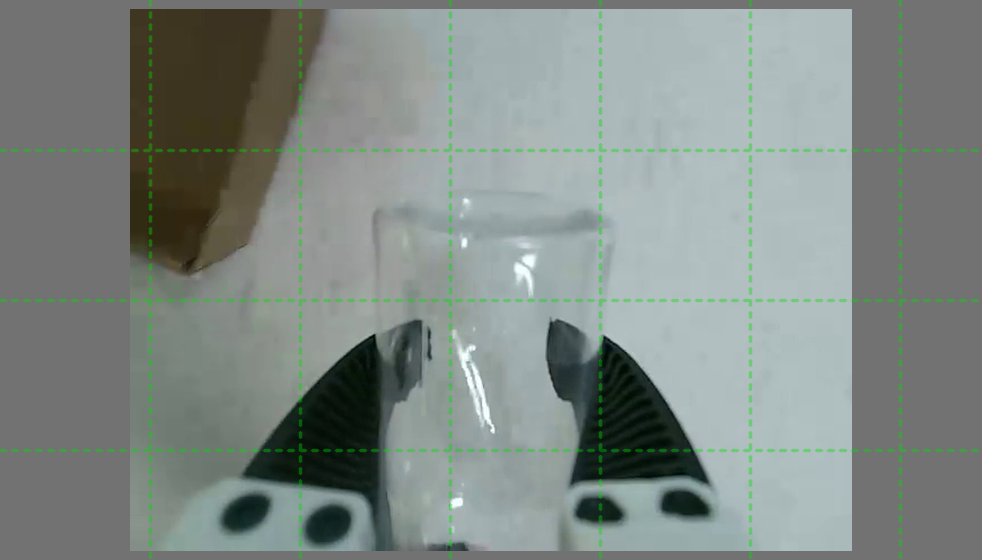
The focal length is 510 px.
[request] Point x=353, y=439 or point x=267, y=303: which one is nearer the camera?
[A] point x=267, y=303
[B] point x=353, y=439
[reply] B
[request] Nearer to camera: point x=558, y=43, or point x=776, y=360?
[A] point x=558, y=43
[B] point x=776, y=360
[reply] A
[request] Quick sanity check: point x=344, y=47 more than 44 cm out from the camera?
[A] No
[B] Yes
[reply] A
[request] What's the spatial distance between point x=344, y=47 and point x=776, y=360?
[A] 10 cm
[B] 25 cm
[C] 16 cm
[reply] B
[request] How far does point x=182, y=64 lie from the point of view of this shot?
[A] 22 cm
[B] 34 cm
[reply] A
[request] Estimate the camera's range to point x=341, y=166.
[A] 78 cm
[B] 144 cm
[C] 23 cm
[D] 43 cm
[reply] C
